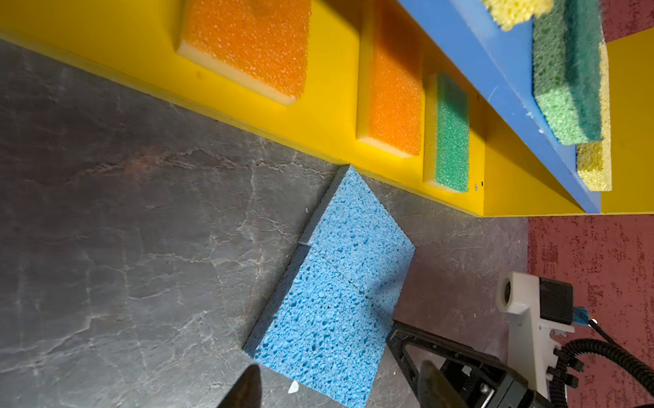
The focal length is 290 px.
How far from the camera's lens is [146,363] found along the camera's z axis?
151mm

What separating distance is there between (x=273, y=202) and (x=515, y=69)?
154 mm

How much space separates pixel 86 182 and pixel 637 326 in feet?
2.69

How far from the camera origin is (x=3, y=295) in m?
0.12

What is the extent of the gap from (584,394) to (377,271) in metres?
0.63

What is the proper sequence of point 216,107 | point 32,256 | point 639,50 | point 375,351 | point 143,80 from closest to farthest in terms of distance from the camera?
point 32,256, point 143,80, point 216,107, point 375,351, point 639,50

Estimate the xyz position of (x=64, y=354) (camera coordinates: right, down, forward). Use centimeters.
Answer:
(-11.7, 6.3, 13.2)

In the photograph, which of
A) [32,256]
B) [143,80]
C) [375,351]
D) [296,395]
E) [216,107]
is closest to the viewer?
[32,256]

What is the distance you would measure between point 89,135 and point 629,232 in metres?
0.82

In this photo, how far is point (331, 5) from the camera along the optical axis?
232 millimetres

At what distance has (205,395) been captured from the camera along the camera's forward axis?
16.8 cm

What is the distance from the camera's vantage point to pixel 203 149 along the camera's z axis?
0.577 feet

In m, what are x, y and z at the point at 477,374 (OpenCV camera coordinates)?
(0.102, 0.108, 0.186)

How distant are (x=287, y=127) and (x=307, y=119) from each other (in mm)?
19

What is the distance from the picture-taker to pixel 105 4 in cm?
14.0

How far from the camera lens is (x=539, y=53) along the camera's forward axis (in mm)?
136

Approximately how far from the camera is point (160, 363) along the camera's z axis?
155 millimetres

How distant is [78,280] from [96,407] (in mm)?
57

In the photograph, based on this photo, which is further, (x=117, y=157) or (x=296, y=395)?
(x=296, y=395)

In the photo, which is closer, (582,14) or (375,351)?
(582,14)

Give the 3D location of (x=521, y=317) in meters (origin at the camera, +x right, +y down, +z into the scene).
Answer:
(0.156, 0.085, 0.220)

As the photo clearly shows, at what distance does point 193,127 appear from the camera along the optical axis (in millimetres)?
174

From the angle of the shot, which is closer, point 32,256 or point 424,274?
point 32,256
